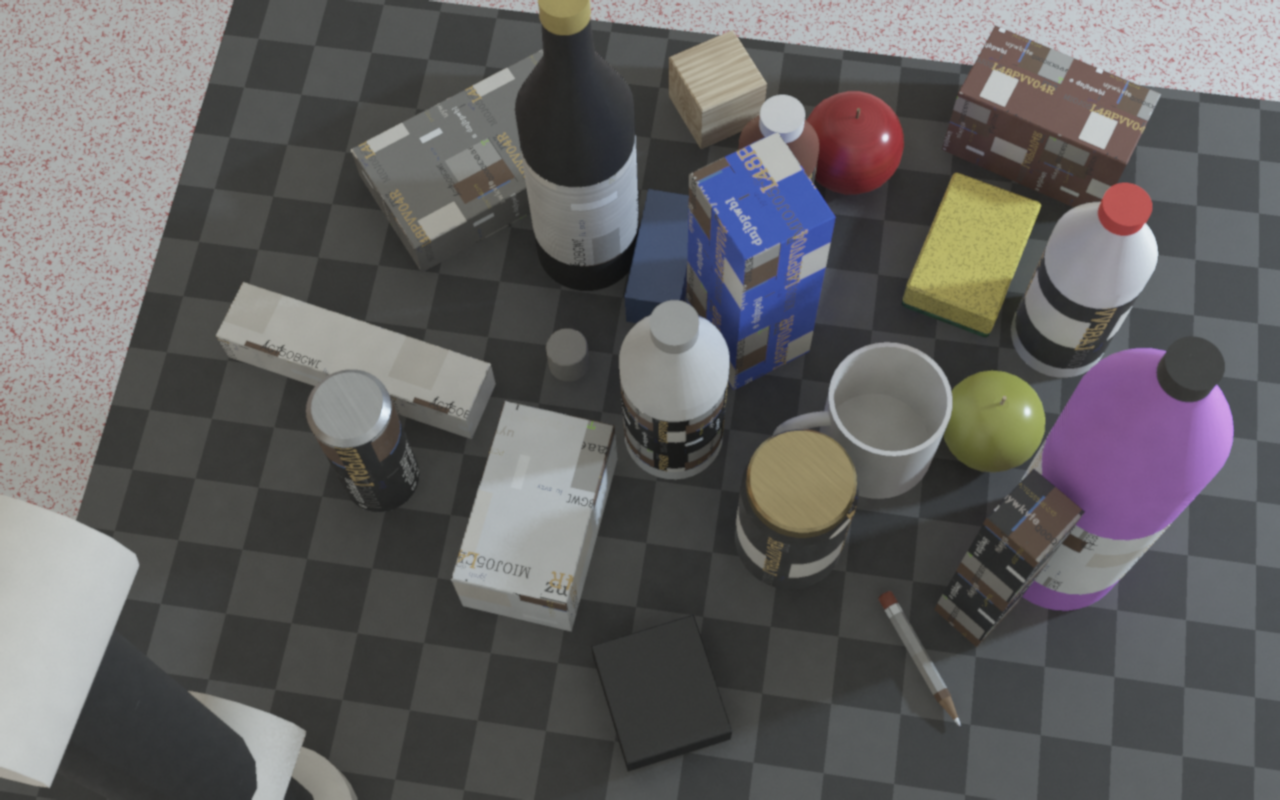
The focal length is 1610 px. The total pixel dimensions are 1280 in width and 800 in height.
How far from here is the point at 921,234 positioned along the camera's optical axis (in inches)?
47.03

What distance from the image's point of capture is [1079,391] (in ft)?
2.92

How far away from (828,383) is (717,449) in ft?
0.32

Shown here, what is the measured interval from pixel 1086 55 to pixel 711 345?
1.33m

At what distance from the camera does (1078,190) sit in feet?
3.87

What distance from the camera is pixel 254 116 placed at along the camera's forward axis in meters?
1.24

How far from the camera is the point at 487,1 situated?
2189 mm

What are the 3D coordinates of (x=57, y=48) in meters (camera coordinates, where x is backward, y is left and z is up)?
(-2.171, 0.785, 0.474)

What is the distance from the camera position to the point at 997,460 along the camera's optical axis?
1079 millimetres

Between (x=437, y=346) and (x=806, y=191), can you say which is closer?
(x=806, y=191)

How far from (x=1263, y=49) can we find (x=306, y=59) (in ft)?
4.63

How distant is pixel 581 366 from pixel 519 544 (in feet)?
0.52

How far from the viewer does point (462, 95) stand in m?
1.20

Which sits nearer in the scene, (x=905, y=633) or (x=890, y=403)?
(x=905, y=633)

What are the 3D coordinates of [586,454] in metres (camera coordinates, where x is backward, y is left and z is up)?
(-1.062, 0.035, -0.036)

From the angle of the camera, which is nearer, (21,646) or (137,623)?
(21,646)

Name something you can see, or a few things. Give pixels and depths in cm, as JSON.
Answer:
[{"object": "block", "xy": [716, 88], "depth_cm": 118.4}]

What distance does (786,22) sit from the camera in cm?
216.7
